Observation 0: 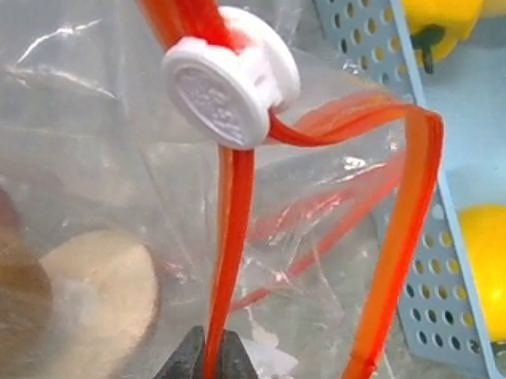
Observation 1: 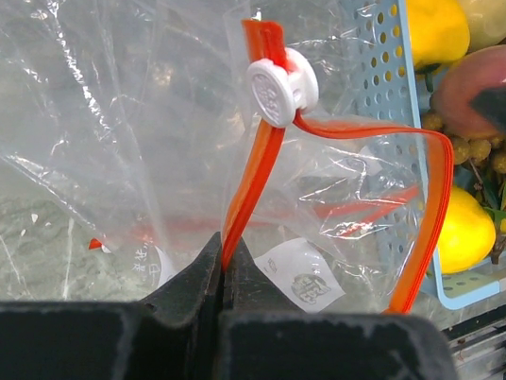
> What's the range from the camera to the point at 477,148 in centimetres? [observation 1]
About 30.9 centimeters.
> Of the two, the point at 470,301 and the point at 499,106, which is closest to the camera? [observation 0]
The point at 470,301.
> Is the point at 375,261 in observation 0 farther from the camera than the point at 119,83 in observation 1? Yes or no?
Yes.
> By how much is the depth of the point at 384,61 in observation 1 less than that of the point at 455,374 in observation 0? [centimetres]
11.3 centimeters.
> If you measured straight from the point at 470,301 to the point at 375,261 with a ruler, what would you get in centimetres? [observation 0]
About 8.5 centimeters.
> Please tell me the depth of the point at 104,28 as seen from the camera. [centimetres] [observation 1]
About 27.4 centimeters.
